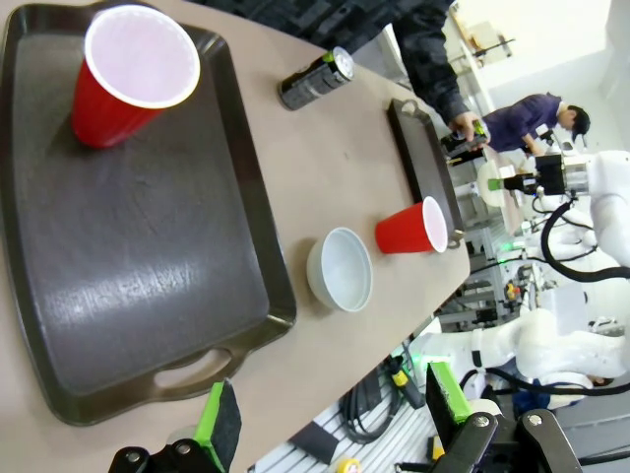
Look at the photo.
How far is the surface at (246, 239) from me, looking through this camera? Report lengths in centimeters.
About 40.1 centimeters.

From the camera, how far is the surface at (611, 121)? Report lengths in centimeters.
About 282.6 centimeters.

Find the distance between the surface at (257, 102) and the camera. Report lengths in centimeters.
About 46.4 centimeters.

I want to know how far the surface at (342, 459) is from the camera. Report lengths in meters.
About 0.645 meters.

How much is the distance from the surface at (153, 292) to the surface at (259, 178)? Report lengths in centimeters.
About 17.7 centimeters.

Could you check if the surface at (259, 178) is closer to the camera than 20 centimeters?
No.

